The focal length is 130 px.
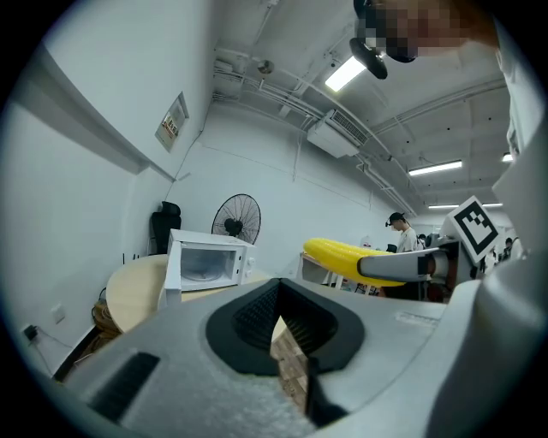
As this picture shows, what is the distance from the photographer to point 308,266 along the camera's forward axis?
238.4 cm

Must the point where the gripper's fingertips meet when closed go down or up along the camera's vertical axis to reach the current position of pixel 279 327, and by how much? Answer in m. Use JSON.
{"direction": "down", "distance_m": 0.396}

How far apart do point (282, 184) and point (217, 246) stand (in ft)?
5.923

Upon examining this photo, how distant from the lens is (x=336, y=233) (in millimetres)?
2691

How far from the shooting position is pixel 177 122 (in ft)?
3.439

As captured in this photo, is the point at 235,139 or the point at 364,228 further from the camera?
the point at 364,228

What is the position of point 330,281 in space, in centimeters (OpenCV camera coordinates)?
(119.4, 144.1, 259.0)

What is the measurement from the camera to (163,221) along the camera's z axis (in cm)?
121.1

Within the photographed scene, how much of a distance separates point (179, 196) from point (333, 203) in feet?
9.282

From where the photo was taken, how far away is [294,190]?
229.2 centimetres

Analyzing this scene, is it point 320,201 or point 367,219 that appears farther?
point 367,219

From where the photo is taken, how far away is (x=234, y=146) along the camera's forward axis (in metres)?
1.880

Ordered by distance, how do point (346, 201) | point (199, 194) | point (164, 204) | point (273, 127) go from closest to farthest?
point (164, 204) < point (199, 194) < point (273, 127) < point (346, 201)

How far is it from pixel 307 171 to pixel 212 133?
5.964 ft

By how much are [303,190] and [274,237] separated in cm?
102.4

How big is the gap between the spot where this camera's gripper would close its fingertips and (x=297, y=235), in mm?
2250

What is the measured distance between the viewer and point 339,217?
272.9cm

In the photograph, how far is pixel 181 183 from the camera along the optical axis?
62.43 inches

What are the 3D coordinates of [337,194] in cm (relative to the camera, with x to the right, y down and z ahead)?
(136.7, -49.2, 270.8)

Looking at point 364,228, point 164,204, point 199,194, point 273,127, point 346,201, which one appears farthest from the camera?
point 364,228

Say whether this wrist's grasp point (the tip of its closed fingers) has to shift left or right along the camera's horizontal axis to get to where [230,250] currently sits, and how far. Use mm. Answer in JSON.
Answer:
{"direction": "left", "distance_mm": 245}

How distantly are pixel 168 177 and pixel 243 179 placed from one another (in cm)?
106.1

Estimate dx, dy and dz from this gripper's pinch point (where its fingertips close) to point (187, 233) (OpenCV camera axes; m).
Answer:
(-0.506, 0.039, 0.524)

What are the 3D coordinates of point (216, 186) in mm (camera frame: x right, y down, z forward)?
(-894, -442, 1793)

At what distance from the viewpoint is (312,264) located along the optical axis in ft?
7.957

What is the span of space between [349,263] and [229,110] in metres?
2.670

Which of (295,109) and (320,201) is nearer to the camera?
(295,109)
